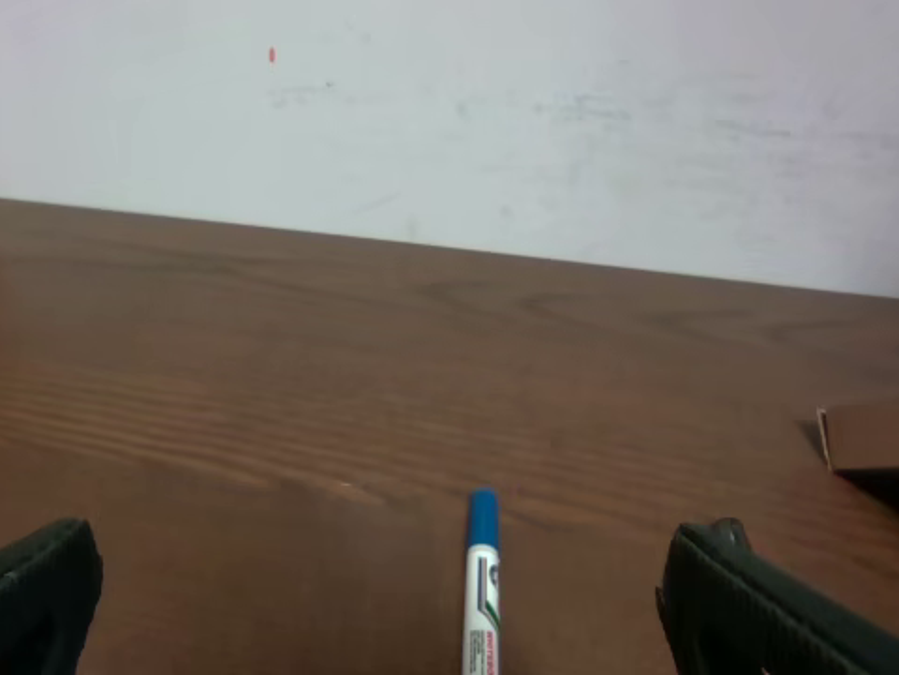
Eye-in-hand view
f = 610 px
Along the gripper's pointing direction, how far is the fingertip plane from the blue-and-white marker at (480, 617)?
10.5 centimeters
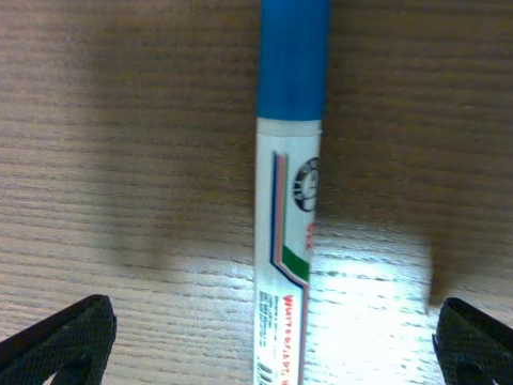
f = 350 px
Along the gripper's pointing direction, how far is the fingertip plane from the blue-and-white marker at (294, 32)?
0.7 centimeters
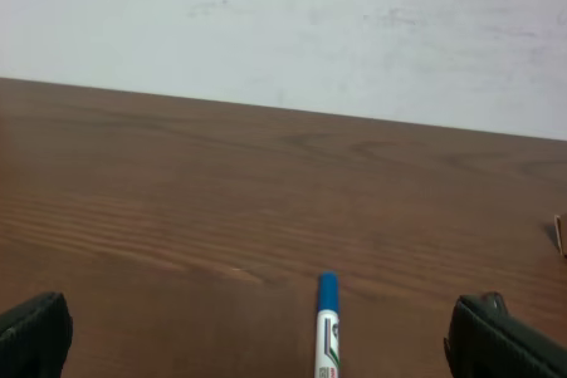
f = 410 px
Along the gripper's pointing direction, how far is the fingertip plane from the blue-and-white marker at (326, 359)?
10.4 centimeters
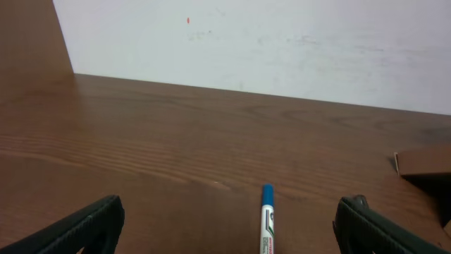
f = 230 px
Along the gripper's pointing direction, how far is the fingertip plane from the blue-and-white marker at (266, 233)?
10.4 centimeters
